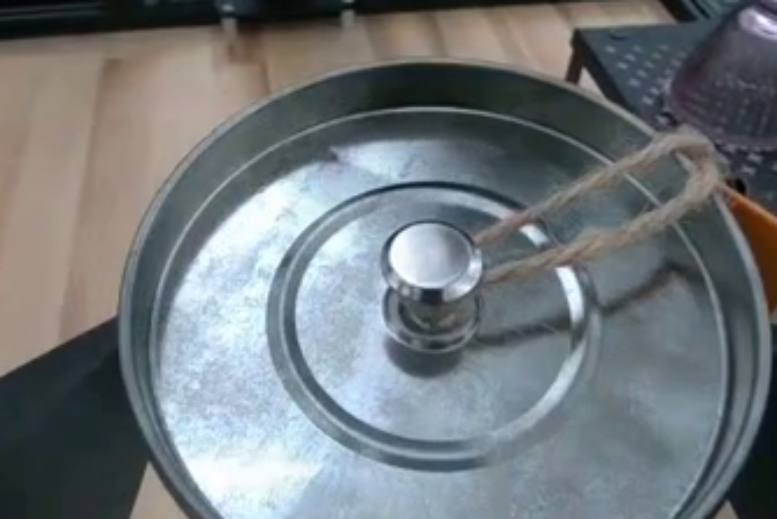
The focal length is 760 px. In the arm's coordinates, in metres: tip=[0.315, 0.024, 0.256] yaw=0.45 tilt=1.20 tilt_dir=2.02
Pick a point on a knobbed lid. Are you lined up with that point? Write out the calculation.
Knobbed lid: at (450, 443)
Where the gripper would land if it went straight down: (426, 336)
Gap right in the picture ≈ 0.001 m
Gap up in the picture ≈ -0.021 m
Picture right, in the arm's axes = (cos(yaw), sin(yaw)) = (cos(0.45), sin(0.45)) = (0.900, 0.435)
Picture up, in the arm's axes = (-sin(yaw), cos(yaw)) = (-0.435, 0.900)
Move = gap right · picture right + gap up · picture up = 0.001 · (0.900, 0.435) + (-0.021) · (-0.435, 0.900) = (0.010, -0.018) m
Goal = tip + move = (0.315, 0.024) + (0.010, -0.018) = (0.325, 0.006) m
Length of the move = √(0.010² + (-0.018)²) = 0.021 m
Lined up (within 0.02 m)? 0.021 ≥ 0.02, so no
